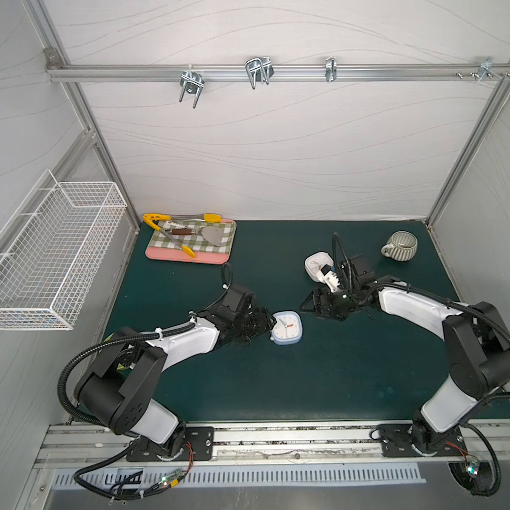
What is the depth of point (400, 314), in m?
0.639
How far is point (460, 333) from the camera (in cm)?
48.1
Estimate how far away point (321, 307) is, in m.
0.810
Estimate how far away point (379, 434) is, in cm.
76.5
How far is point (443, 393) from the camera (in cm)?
58.5
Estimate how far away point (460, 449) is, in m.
0.738
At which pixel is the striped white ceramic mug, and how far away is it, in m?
(402, 244), 1.149 m
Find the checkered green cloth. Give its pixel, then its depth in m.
(228, 243), 1.148 m
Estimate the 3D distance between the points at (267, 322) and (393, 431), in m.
0.409
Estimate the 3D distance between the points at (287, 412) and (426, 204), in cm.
92.5
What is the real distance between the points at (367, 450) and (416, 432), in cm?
14.1
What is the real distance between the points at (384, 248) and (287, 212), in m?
0.405
